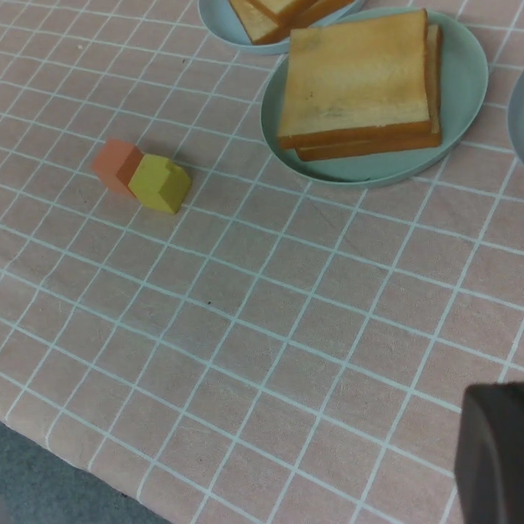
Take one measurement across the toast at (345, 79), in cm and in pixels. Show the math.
Actual size ≈ 10.9 cm
Opposite edges: (285, 86), (425, 72)
Size in pixels = √((425 − 285)² + (86 − 72)²) = 141 px
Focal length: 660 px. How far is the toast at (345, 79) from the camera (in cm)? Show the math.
Distance from the camera = focal length × actual size ÷ size in pixels = 660 × 10.9 ÷ 141 = 51.0 cm
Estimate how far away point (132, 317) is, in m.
0.54
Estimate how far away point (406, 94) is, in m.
0.49
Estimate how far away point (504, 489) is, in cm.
8.6
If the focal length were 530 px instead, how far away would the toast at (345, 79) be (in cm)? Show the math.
Distance from the camera = focal length × actual size ÷ size in pixels = 530 × 10.9 ÷ 141 = 41.0 cm
